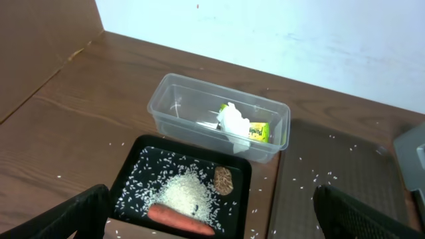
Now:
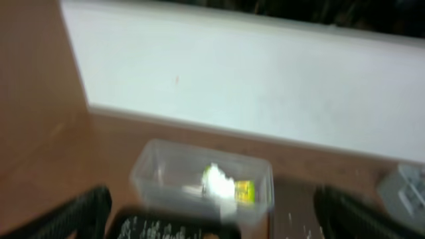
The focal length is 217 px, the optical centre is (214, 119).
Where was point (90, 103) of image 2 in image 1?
[104, 31]
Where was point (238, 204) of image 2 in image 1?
[251, 143]
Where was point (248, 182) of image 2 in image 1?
[263, 124]
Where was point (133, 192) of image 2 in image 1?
[150, 124]
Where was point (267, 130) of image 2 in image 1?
[289, 72]
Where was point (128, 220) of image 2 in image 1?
[145, 149]
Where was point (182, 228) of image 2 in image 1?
[196, 160]
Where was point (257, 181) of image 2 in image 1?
[273, 124]
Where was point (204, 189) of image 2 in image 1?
[218, 126]
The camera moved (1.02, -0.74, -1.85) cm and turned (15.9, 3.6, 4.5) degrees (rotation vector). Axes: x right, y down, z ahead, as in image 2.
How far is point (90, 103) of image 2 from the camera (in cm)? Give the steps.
Same point in image 1: (104, 31)
Lens distortion: small
Without the rotation = (104, 31) rotated by (-15.9, -3.6, -4.5) degrees = (90, 103)
Disparity in x = 90 − 90 = 0 px, too small to triangulate
Depth by eye ≈ 81.4 cm
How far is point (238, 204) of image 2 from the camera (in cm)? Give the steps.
Same point in image 1: (251, 143)
Lens distortion: small
Without the rotation = (251, 143) rotated by (-15.9, -3.6, -4.5) degrees = (243, 204)
Disparity in x = 243 − 238 = 5 px, too small to triangulate
Depth by eye ≈ 44.5 cm
